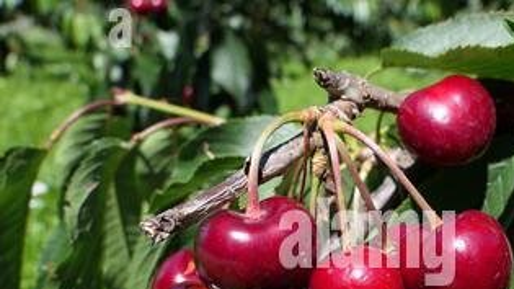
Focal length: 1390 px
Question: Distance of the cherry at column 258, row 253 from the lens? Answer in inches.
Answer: 10.6

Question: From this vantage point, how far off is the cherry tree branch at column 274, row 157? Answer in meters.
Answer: 0.295

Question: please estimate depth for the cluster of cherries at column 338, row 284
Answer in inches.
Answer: 10.7

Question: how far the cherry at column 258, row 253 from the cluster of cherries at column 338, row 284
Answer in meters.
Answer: 0.017

